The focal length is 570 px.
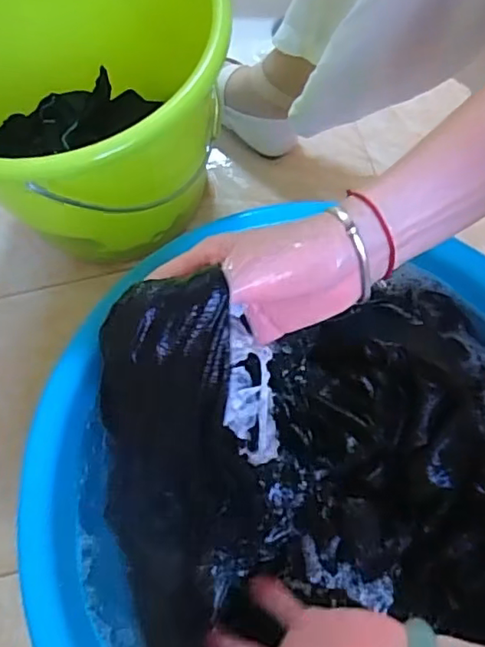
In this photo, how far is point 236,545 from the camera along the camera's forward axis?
531 millimetres

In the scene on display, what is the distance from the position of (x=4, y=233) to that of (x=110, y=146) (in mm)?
362

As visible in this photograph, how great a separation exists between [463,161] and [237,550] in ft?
1.232

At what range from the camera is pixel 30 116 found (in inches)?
26.04

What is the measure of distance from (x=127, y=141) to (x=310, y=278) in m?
0.215

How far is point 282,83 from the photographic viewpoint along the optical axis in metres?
0.622

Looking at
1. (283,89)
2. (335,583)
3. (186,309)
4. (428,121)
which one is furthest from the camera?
(428,121)

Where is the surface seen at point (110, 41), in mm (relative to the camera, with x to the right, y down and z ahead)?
(-157, -336, 632)

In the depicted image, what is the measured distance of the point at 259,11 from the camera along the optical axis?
0.956 m

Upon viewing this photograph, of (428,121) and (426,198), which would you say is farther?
(428,121)

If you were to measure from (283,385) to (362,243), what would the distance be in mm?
267

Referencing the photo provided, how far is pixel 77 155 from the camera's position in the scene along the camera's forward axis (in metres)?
0.427

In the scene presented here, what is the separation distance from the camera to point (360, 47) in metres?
0.472

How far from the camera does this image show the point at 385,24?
444mm

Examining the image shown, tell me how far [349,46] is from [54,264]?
0.445 m

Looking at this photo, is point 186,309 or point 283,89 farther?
point 283,89

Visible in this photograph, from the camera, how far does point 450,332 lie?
56.6 centimetres

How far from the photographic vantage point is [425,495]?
0.506 meters

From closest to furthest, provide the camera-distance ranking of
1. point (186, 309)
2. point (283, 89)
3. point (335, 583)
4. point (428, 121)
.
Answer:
point (186, 309), point (335, 583), point (283, 89), point (428, 121)

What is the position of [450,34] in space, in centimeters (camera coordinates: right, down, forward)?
(17.5, -24.2, 45.0)

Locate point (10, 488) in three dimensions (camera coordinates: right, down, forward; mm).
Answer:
(-255, 173, 664)

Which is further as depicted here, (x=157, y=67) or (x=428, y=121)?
(x=428, y=121)

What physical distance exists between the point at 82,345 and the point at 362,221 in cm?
32.7
